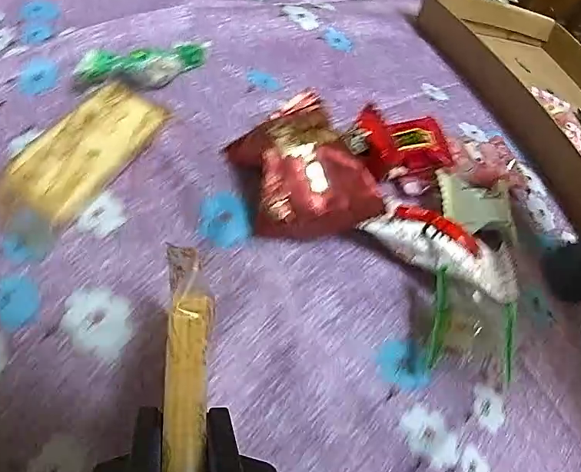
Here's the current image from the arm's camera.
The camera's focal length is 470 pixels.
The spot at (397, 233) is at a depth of 19.0 cm.
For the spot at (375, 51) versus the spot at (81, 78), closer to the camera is the spot at (81, 78).
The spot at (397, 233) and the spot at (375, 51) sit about 18.0 cm from each other.
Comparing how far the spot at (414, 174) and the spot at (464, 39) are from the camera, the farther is the spot at (464, 39).
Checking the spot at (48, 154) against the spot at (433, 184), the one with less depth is the spot at (48, 154).
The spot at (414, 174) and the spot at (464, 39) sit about 17.7 cm from each other.
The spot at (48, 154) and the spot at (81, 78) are 5.4 cm apart.
